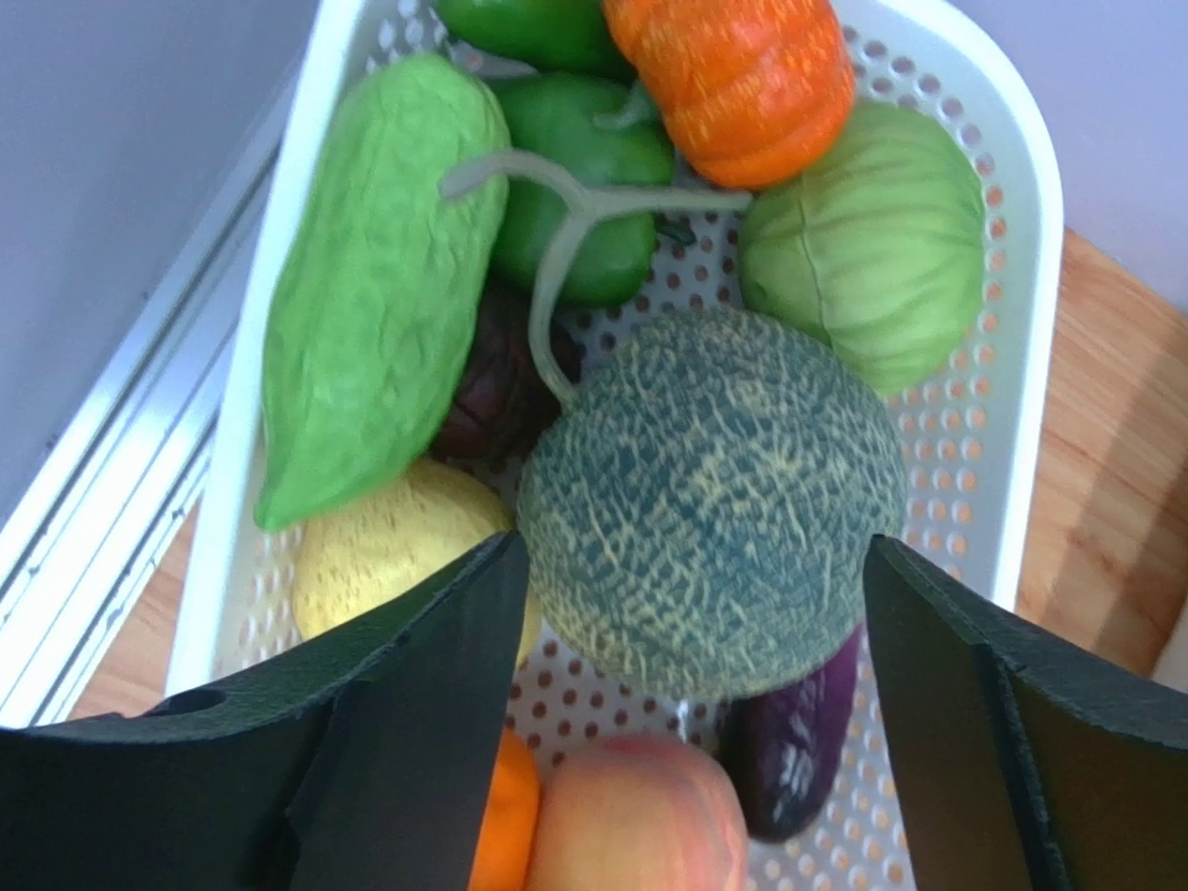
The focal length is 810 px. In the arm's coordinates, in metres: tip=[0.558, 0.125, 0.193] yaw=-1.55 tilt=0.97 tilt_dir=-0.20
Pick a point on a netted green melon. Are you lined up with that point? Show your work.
Netted green melon: at (705, 494)
Going straight down, the gripper lands at: (628, 541)
Offset right in the picture ≈ 0.017 m
Offset up in the picture ≈ 0.012 m
Picture right, in the arm's axes = (cos(yaw), sin(yaw)) = (cos(-1.55), sin(-1.55)) = (0.021, -1.000)
Picture up, in the arm's axes = (-sin(yaw), cos(yaw)) = (1.000, 0.021)
Move = offset right × picture right + offset up × picture up = 0.017 × (0.021, -1.000) + 0.012 × (1.000, 0.021) = (0.012, -0.017) m
Goal = tip + move = (0.558, 0.125) + (0.012, -0.017) = (0.570, 0.108) m
Distance to move = √(0.012² + (-0.017)²) = 0.021 m
Lined up (within 0.02 m)? 0.021 ≥ 0.02, so no
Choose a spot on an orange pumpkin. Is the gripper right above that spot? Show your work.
Orange pumpkin: at (731, 76)
Going straight down, the gripper lands at: (628, 541)
Offset right in the picture ≈ 0.021 m
Offset up in the picture ≈ 0.118 m
Picture right, in the arm's axes = (cos(yaw), sin(yaw)) = (cos(-1.55), sin(-1.55)) = (0.021, -1.000)
Picture up, in the arm's axes = (-sin(yaw), cos(yaw)) = (1.000, 0.021)
Move = offset right × picture right + offset up × picture up = 0.021 × (0.021, -1.000) + 0.118 × (1.000, 0.021) = (0.118, -0.019) m
Goal = tip + move = (0.558, 0.125) + (0.118, -0.019) = (0.676, 0.106) m
Distance to move = √(0.118² + (-0.019)²) = 0.120 m
Lined up (within 0.02 m)? 0.120 ≥ 0.02, so no
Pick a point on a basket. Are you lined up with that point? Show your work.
Basket: at (1022, 374)
Going straight down, the gripper lands at: (628, 541)
Offset right in the picture ≈ 0.143 m
Offset up in the picture ≈ 0.055 m
Picture right, in the arm's axes = (cos(yaw), sin(yaw)) = (cos(-1.55), sin(-1.55)) = (0.021, -1.000)
Picture up, in the arm's axes = (-sin(yaw), cos(yaw)) = (1.000, 0.021)
Move = offset right × picture right + offset up × picture up = 0.143 × (0.021, -1.000) + 0.055 × (1.000, 0.021) = (0.058, -0.142) m
Goal = tip + move = (0.558, 0.125) + (0.058, -0.142) = (0.616, -0.017) m
Distance to move = √(0.058² + (-0.142)²) = 0.153 m
Lined up (within 0.02 m)? 0.153 ≥ 0.02, so no
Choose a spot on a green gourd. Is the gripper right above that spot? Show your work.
Green gourd: at (371, 280)
Going straight down, the gripper lands at: (628, 541)
Offset right in the picture ≈ -0.064 m
Offset up in the picture ≈ 0.062 m
Picture right, in the arm's axes = (cos(yaw), sin(yaw)) = (cos(-1.55), sin(-1.55)) = (0.021, -1.000)
Picture up, in the arm's axes = (-sin(yaw), cos(yaw)) = (1.000, 0.021)
Move = offset right × picture right + offset up × picture up = -0.064 × (0.021, -1.000) + 0.062 × (1.000, 0.021) = (0.061, 0.065) m
Goal = tip + move = (0.558, 0.125) + (0.061, 0.065) = (0.619, 0.190) m
Distance to move = √(0.061² + 0.065²) = 0.089 m
Lined up (within 0.02 m)? 0.089 ≥ 0.02, so no
